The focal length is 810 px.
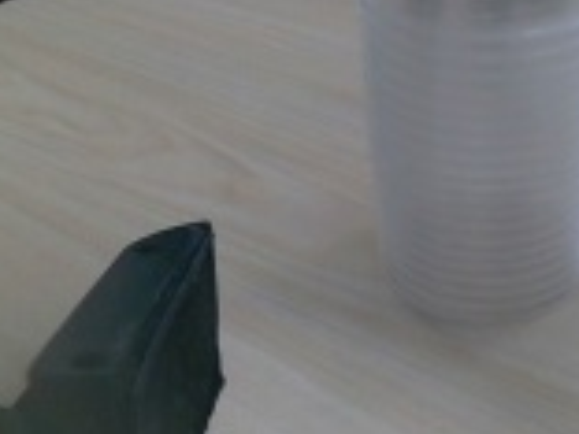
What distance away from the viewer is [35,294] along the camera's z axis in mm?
281

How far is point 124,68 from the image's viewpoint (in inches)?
16.67

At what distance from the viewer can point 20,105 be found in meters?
0.404

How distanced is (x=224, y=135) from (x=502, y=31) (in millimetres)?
183

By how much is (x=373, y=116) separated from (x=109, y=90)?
0.211m

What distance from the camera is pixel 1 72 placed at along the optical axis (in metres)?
0.438

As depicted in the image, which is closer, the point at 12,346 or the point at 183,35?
the point at 12,346

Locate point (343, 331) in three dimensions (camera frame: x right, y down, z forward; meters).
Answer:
(0.017, 0.035, 0.245)

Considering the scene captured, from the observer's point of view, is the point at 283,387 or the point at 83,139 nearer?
the point at 283,387

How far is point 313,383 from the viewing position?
0.754 feet

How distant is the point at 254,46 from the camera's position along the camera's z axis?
1.386ft

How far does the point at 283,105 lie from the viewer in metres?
0.366

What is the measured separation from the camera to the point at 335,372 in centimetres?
23.2

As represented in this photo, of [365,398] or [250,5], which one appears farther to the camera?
[250,5]

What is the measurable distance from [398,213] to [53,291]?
124 millimetres

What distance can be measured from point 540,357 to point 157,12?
1.093 feet

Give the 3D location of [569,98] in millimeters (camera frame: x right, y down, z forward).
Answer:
(72, -30, 200)

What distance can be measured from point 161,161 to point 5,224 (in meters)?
0.065

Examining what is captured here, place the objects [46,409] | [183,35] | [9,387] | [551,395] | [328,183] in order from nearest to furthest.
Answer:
[46,409]
[551,395]
[9,387]
[328,183]
[183,35]

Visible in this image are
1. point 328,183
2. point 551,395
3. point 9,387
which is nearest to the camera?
point 551,395

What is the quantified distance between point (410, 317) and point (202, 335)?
6.29 inches

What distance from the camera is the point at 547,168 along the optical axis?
0.691 feet

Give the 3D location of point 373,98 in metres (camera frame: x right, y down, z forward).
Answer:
(0.024, -0.033, 0.223)
